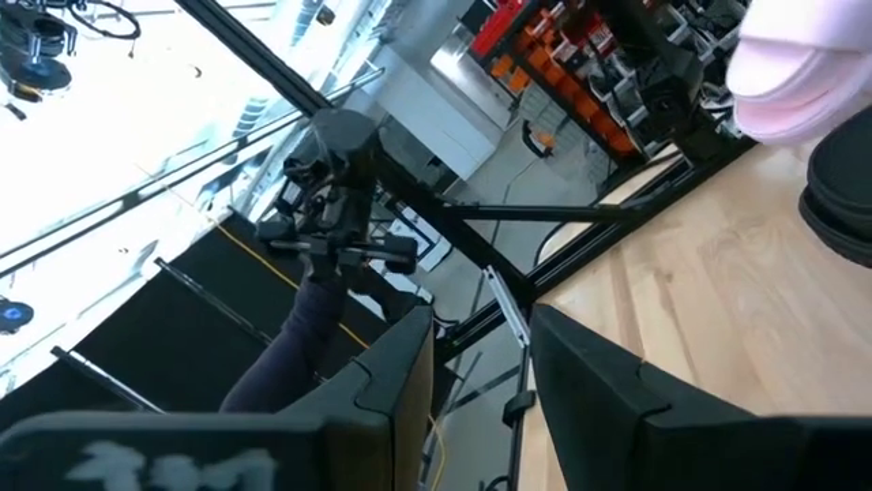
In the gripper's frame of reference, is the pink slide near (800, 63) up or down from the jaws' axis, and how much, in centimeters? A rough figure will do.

Move the gripper 7 cm up.

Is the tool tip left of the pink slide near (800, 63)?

Yep

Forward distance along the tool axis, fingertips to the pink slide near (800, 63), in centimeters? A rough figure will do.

It's 15 cm.

